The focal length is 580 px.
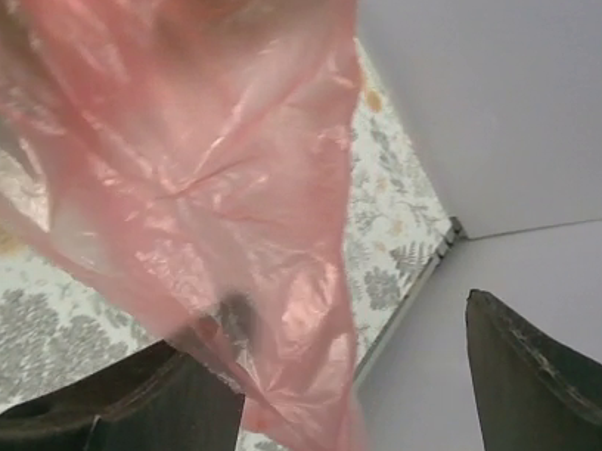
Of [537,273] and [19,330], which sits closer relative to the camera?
[19,330]

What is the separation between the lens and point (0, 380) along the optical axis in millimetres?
417

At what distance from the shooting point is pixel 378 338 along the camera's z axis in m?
0.682

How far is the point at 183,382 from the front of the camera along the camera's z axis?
93 mm

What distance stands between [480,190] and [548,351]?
0.709 m

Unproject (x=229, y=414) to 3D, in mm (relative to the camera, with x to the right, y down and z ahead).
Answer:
(-14, 39, 121)

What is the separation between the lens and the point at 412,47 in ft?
2.322

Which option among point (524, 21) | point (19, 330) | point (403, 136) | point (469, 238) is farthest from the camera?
point (469, 238)

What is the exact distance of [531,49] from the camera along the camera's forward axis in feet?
2.052

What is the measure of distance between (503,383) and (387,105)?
2.192 ft

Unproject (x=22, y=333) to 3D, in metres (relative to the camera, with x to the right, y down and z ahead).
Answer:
(-0.195, 0.076, 0.429)

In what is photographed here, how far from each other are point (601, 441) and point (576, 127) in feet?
2.195

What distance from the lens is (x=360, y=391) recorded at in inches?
26.58

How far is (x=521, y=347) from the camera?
9.9 centimetres

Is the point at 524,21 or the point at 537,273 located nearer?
the point at 524,21

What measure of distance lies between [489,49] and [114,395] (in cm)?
66.2

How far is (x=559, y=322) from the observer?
59.5 centimetres

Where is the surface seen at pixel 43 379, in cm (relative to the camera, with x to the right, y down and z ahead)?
(-18.3, 11.0, 43.4)

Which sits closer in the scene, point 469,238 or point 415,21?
point 415,21

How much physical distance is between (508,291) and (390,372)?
0.169 m

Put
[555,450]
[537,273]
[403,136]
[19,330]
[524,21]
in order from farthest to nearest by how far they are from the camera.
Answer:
[403,136] > [537,273] > [524,21] > [19,330] > [555,450]

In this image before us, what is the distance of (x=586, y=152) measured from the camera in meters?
0.657

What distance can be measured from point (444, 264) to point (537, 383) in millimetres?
745
